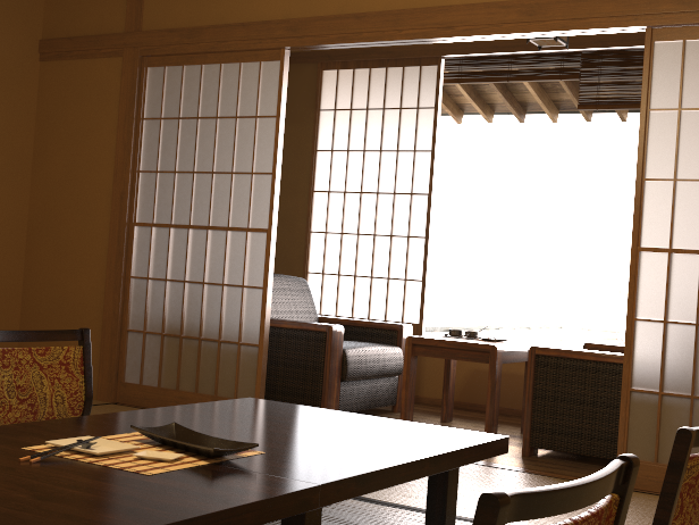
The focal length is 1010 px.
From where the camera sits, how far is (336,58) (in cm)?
705

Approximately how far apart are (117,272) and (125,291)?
0.38ft

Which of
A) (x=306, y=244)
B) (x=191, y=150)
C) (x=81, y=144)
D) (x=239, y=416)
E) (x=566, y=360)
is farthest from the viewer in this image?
(x=191, y=150)

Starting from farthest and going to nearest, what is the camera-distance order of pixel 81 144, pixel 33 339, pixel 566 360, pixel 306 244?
pixel 306 244 → pixel 81 144 → pixel 566 360 → pixel 33 339

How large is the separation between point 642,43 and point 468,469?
9.61 ft

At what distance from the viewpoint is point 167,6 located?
5.65 metres

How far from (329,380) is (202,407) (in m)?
2.17

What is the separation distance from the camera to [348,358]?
5.48m

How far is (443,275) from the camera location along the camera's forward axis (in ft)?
43.9

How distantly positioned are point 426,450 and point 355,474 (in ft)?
1.36

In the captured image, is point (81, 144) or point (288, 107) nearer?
point (81, 144)

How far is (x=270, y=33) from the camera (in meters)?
5.22

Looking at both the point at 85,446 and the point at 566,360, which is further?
the point at 566,360

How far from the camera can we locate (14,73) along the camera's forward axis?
6.04 metres

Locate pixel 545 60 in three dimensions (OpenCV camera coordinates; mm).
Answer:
(1234, -1272, 6266)

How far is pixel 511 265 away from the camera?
42.2ft

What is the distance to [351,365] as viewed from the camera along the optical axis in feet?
18.0

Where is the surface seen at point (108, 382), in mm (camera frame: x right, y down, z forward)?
(-1334, 666, 5740)

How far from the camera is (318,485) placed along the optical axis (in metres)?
2.17

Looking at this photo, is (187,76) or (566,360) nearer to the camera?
(566,360)

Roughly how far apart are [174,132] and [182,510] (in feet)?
25.5

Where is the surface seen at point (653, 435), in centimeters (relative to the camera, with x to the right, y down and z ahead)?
(199, 114, 646)

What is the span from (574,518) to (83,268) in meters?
4.82
